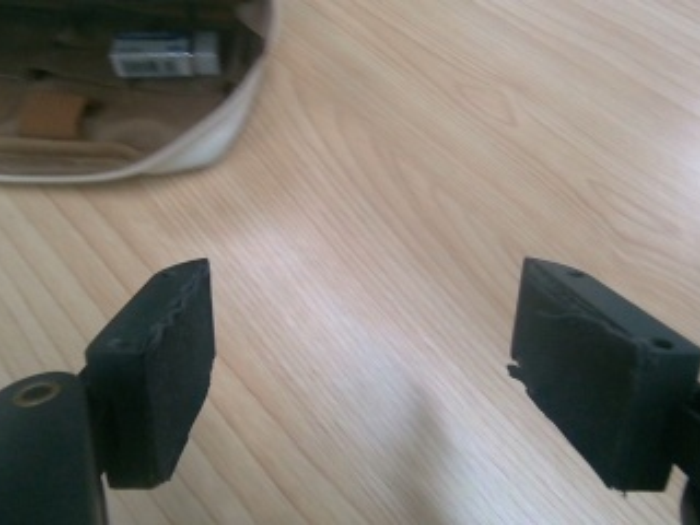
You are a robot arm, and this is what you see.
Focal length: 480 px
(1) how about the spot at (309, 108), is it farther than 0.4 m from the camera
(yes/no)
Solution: No.
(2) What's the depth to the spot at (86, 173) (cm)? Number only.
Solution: 17.8
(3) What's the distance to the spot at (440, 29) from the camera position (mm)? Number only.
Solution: 231
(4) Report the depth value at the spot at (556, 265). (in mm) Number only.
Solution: 97
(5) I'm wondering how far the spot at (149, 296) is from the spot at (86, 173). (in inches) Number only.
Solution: 4.9
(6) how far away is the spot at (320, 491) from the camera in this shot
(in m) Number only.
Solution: 0.136
